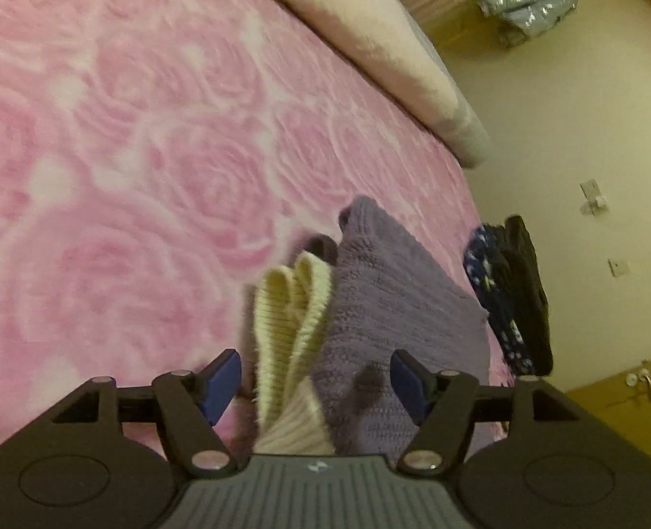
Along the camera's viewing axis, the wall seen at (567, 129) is 58.7 inches out.
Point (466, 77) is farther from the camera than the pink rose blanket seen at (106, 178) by 68.3 inches.
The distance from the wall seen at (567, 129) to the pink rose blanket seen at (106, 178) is 80.6 inches.
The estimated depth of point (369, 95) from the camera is 23.5 inches.
